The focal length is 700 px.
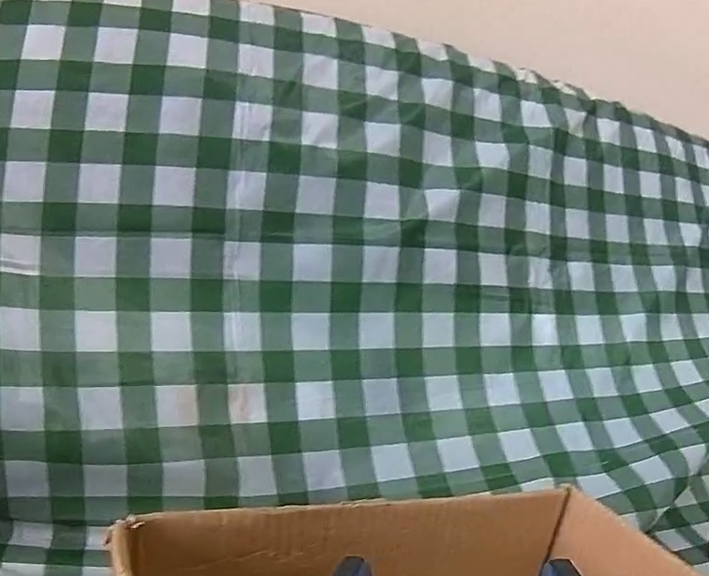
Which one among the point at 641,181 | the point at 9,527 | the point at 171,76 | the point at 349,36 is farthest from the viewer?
the point at 641,181

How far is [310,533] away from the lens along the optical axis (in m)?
0.34

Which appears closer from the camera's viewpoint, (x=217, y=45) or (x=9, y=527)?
(x=9, y=527)

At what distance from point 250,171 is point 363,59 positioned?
158 millimetres

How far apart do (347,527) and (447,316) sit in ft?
1.07

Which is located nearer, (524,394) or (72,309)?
(72,309)

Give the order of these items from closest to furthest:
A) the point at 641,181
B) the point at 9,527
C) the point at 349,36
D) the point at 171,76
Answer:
the point at 9,527
the point at 171,76
the point at 349,36
the point at 641,181

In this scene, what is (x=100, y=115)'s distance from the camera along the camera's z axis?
0.53m

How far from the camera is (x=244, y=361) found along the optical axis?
22.19 inches

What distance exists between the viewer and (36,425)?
459mm

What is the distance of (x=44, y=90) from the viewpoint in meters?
0.51

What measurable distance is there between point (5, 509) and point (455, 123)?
0.52 meters

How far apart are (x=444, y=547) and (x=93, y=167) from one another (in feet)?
1.27

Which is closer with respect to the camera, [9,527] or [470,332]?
[9,527]

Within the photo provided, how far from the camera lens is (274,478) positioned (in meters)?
0.55

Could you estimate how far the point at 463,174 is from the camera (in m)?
0.66

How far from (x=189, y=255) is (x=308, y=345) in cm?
12.7

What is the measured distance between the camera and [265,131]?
22.81 inches

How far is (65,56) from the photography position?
516 mm

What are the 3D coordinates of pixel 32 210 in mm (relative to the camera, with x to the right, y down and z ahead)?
(-251, -68, 502)

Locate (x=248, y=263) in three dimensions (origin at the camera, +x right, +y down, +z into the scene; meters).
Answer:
(-0.088, -0.021, 0.578)

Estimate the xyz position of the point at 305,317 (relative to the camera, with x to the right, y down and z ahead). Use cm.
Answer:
(-4.1, 2.4, 59.4)

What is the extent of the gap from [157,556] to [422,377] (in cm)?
35.9
